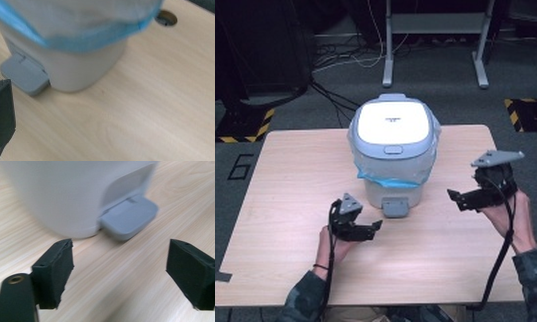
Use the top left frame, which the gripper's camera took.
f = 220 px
The camera sees the pedal @ (26, 73) at a depth of 11.6 in.
Measured from the camera, point (175, 76) is 14.2 in away.
The 3D distance between point (44, 148) and point (129, 80) comes to 6.3 in.
Of point (129, 80) and point (207, 26), the shallower in depth is point (129, 80).
